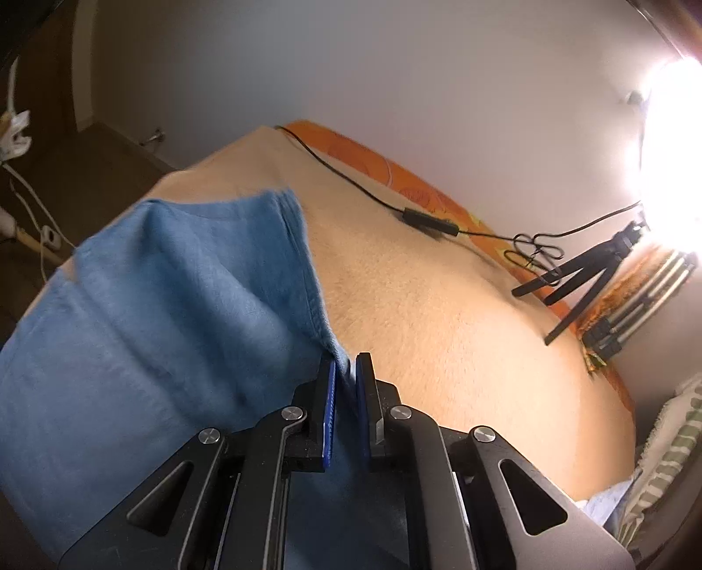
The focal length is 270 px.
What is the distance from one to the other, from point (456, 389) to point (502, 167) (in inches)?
12.06

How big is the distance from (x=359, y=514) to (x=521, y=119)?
1.449 feet

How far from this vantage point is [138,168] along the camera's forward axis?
0.61 metres

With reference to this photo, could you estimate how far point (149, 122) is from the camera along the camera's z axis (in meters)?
0.52

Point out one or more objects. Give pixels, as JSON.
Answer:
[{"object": "black tripod", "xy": [588, 272]}, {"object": "black cable", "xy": [430, 219]}]

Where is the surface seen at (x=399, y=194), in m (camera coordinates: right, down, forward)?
(0.071, -0.128, 0.335)

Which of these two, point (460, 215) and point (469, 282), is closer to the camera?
point (469, 282)

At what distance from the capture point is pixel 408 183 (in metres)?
0.36

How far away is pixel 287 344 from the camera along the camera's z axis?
0.495ft

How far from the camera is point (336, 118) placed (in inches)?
14.49

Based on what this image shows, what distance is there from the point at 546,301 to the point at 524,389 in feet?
0.58

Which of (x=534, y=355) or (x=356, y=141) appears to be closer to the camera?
(x=534, y=355)

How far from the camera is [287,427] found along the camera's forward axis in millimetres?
76

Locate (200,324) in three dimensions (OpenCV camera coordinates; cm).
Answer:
(-9.0, 2.1, 15.1)

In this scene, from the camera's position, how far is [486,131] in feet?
0.93

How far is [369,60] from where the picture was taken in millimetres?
279

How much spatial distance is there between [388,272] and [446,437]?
18.7 cm
